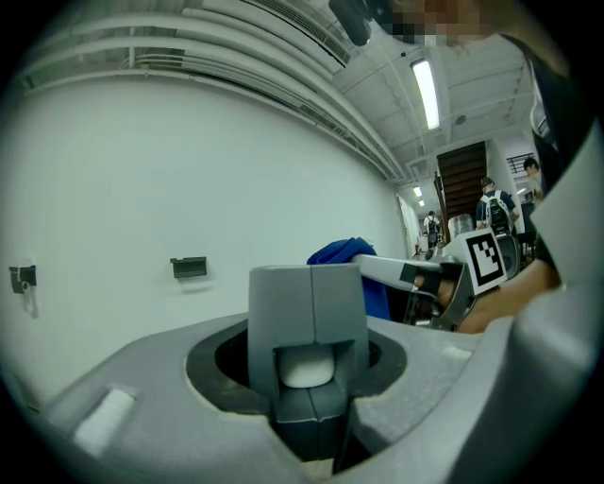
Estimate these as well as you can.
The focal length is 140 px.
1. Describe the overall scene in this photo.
A fisheye view shows a grey gripper in the foreground of an indoor hallway, with a pale wall on the left and pipes running along the ceiling. On the right, an arm is near a device with a black-and-white square marker, and some blue fabric is visible behind the gripper. Several people are in the background near a dark staircase, under bright ceiling lights.
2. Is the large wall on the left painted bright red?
No, the wall is a pale, whitish colour.
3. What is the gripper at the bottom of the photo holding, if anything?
Nothing that can be clearly seen.
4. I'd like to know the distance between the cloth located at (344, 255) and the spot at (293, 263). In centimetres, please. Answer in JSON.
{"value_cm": 88.3}
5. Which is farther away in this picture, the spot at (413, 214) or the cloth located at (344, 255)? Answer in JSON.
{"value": "spot at (413, 214)"}
